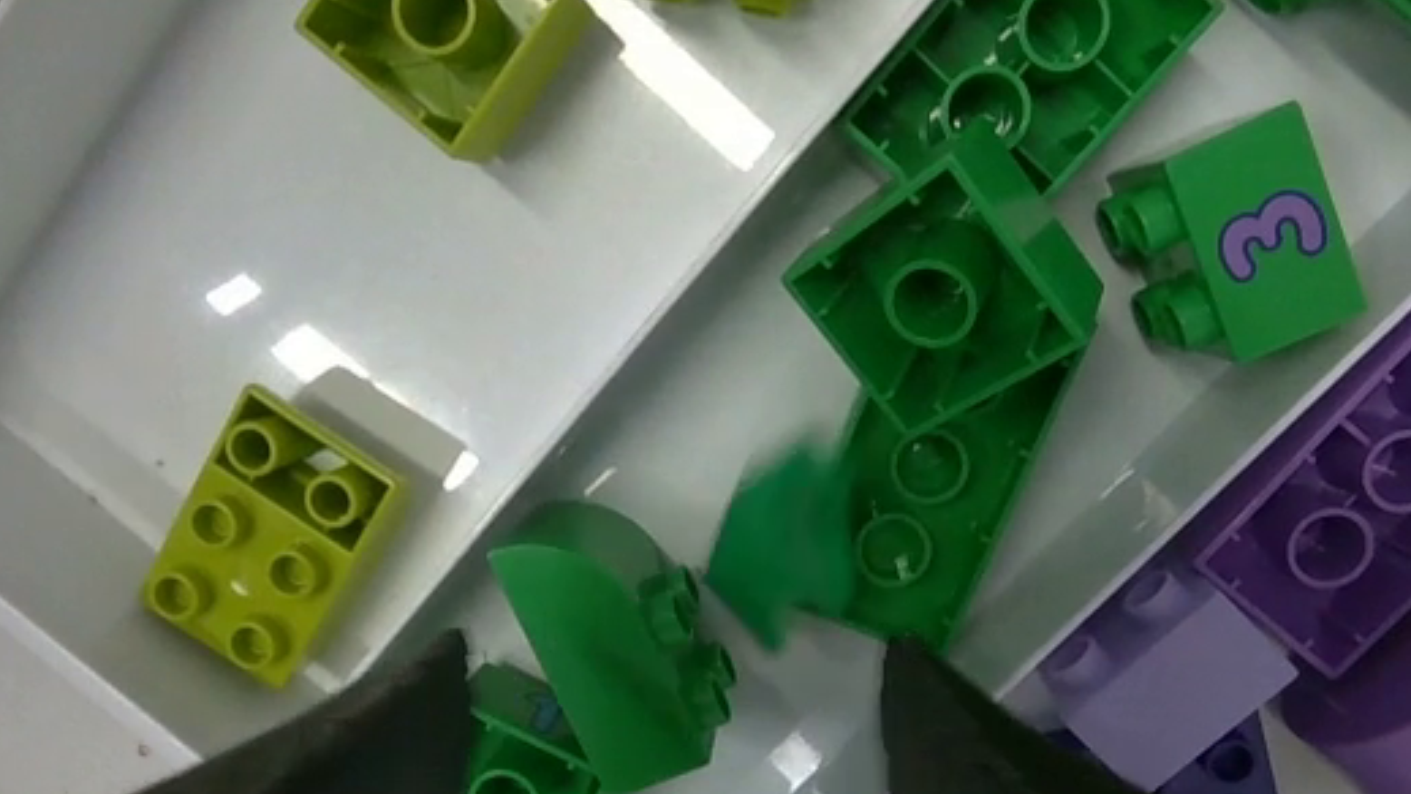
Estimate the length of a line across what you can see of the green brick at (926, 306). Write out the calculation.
Real span ≈ 3.5 cm
Opposite edges: (849, 361), (1054, 218)
Span in pixels = √((1054 − 849)² + (361 − 218)²) = 250 px
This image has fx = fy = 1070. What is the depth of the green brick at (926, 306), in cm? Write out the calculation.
Distance = focal length × real span / span in pixels = 1070 × 3.5 / 250 = 15.0 cm
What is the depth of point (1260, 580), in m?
0.17
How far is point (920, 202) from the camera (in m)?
0.14
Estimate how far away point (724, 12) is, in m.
0.18
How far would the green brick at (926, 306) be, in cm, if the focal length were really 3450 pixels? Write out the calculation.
Distance = focal length × real span / span in pixels = 3450 × 3.5 / 250 = 48.3 cm
